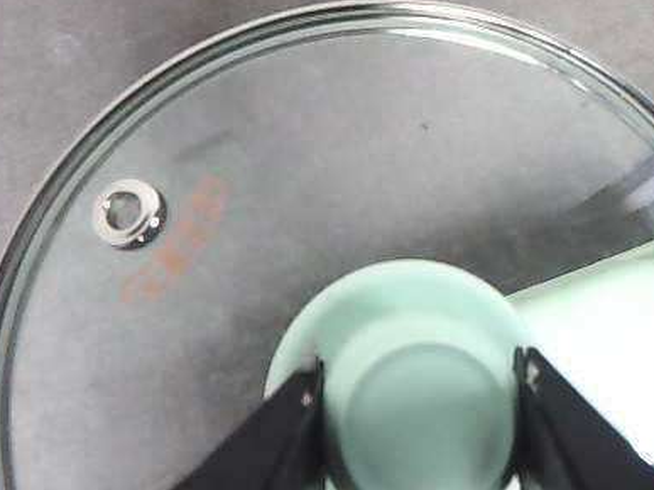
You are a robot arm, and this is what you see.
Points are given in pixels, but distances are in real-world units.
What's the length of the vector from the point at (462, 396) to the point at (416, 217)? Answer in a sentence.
It's about 21.4 cm.

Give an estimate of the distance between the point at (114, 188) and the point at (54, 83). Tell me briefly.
Close to 23.4 cm.

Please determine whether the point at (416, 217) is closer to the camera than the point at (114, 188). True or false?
false

